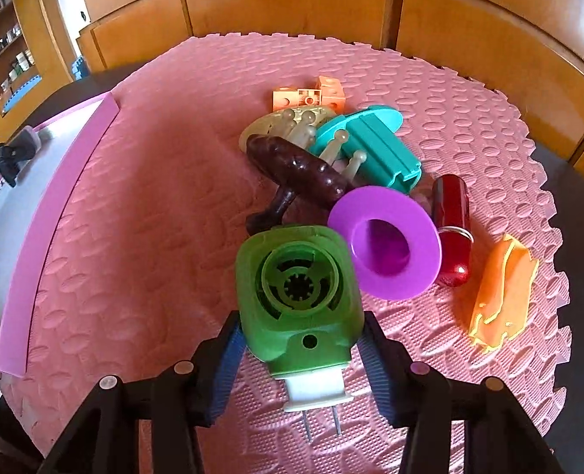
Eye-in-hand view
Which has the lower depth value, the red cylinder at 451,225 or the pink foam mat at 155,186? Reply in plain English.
Of the red cylinder at 451,225 and the pink foam mat at 155,186, the one in front from the camera's view is the red cylinder.
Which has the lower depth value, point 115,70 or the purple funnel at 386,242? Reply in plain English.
Of point 115,70 and the purple funnel at 386,242, the one in front from the camera's view is the purple funnel at 386,242.
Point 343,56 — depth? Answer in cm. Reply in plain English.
Along the camera's viewing axis, point 343,56 is 28.9 centimeters out.
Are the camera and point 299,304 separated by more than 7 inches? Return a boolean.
False
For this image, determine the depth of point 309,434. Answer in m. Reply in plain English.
The camera is separated from point 309,434 by 0.098 meters.
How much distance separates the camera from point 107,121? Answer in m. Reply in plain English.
The camera sees point 107,121 at a depth of 0.224 meters.
